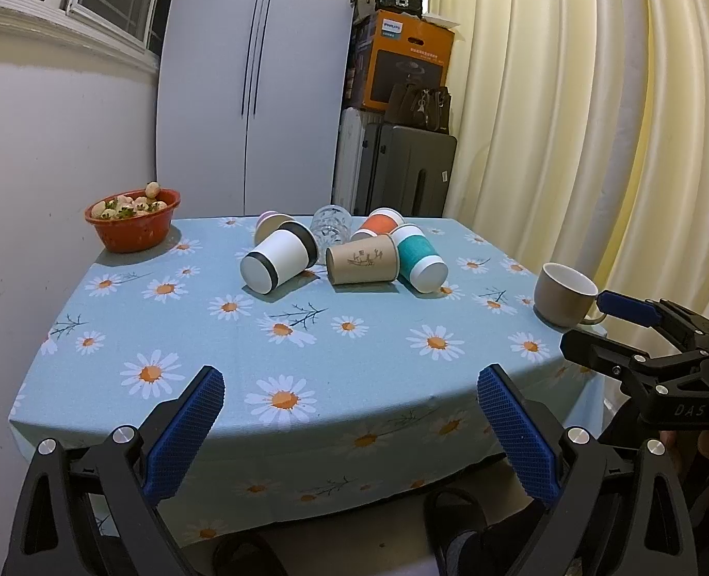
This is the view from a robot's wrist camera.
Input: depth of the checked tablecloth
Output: checked tablecloth not found
Input: Estimate how far from the lens the teal cup is.
Output: ~17.1 inches
Input: Find the tablecloth. Give the pixel, then the depth in inches.
Output: (300, 347), 12.7 inches
